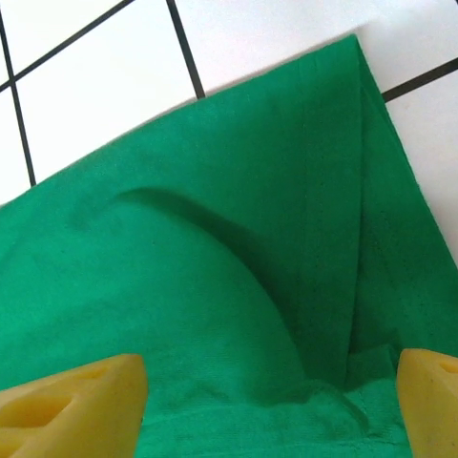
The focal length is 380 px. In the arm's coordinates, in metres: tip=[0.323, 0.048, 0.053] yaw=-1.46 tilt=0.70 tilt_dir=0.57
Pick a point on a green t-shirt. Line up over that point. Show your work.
Green t-shirt: at (196, 286)
Going straight down, the gripper lands at: (309, 349)
Error right in the picture ≈ -0.043 m
Error up in the picture ≈ 0.022 m
Picture right, in the arm's axes = (cos(yaw), sin(yaw)) = (cos(-1.46), sin(-1.46)) = (0.111, -0.994)
Picture up, in the arm's axes = (-sin(yaw), cos(yaw)) = (0.994, 0.111)
Move = error right * picture right + error up * picture up = -0.043 * (0.111, -0.994) + 0.022 * (0.994, 0.111) = (0.017, 0.045) m
Target = tip + move = (0.323, 0.048) + (0.017, 0.045) = (0.340, 0.093) m
Distance to move = sqrt(0.017^2 + 0.045^2) = 0.048 m
Lined up to begin with (within 0.02 m)? 0.048 >= 0.02, so no
